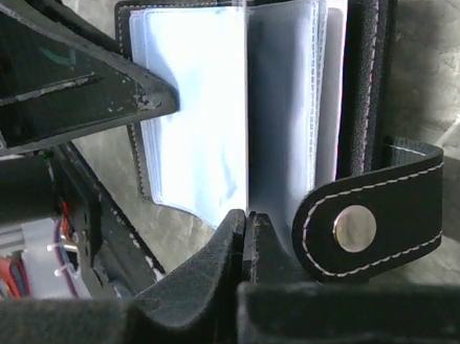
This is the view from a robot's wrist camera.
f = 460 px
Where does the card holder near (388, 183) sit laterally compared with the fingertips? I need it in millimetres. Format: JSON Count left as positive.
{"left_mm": -33}

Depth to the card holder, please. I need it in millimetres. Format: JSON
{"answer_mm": 101}

